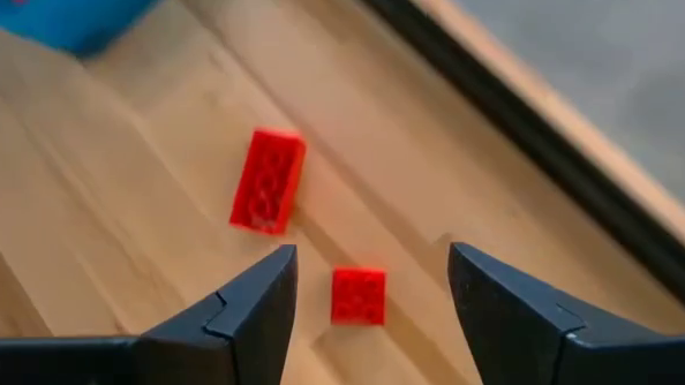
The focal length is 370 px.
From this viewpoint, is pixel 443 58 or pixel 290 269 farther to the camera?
pixel 443 58

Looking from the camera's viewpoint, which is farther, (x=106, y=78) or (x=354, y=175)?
(x=106, y=78)

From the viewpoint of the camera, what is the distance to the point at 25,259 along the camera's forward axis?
265 mm

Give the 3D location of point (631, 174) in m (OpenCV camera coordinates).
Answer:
(0.181, -0.011, 0.234)

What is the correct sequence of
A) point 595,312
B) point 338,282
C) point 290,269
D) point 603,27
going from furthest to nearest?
1. point 603,27
2. point 338,282
3. point 290,269
4. point 595,312

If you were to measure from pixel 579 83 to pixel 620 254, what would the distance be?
11.2 centimetres

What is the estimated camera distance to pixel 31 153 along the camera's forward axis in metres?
0.28

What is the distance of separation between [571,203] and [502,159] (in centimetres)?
5.0

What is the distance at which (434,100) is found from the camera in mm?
255

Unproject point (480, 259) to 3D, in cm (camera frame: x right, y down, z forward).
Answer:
(3.4, 1.7, 9.2)

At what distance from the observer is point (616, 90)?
0.24 m

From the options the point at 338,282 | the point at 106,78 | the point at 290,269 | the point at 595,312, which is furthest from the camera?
the point at 106,78

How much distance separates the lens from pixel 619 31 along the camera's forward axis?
0.817 ft

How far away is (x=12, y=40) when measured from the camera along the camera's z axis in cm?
29.8

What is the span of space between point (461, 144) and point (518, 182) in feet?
0.14

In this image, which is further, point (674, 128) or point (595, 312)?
point (674, 128)

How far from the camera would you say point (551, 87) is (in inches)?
9.76

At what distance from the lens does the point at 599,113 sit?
242 millimetres

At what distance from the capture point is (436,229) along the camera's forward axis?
241 mm

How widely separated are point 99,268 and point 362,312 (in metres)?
0.19

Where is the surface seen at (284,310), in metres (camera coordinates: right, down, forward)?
(-0.014, 0.028, 0.088)

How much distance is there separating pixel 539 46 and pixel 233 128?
21.7cm

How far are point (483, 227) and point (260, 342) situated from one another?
19.7cm
